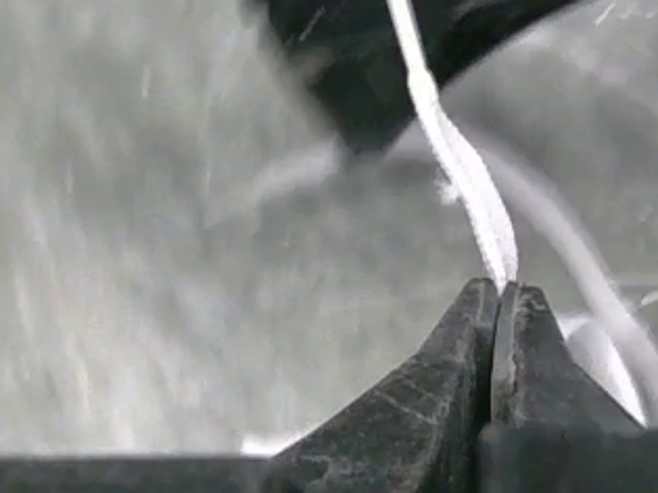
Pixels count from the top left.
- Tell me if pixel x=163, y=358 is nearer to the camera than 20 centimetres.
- No
